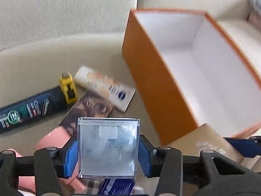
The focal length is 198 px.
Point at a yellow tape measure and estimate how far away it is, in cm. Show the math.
Location: (68, 89)
Edges: (63, 73), (73, 104)
Span in the image = √((73 − 63)² + (104 − 73)²) = 33 px
Physical span ≈ 5.2 cm
Depth = focal length × physical span / span in the image = 198 × 5.2 / 33 = 31.2 cm
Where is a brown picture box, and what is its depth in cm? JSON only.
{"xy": [90, 108], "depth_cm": 31.5}
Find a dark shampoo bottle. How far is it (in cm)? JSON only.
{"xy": [26, 110], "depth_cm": 27.9}
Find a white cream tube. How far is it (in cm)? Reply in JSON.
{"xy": [106, 88], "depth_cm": 35.0}
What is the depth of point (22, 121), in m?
0.28
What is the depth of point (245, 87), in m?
0.35
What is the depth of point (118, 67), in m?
0.41
